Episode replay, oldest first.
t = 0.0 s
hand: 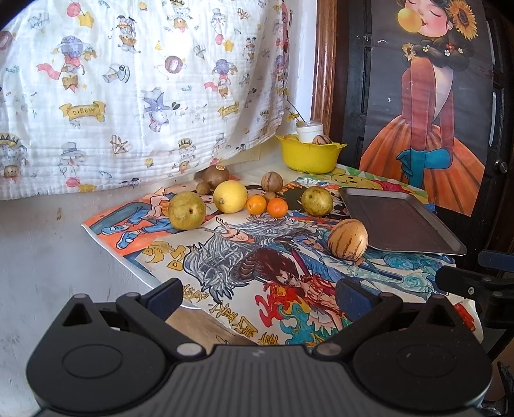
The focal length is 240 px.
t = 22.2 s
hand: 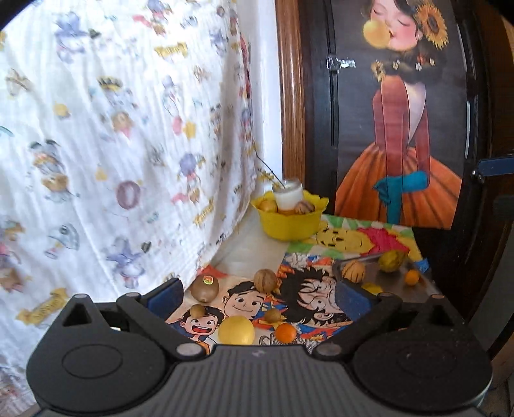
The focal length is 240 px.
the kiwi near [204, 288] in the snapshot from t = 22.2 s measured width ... 5.2 centimetres.
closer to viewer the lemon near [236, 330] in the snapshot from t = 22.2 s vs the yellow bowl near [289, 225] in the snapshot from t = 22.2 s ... The lemon.
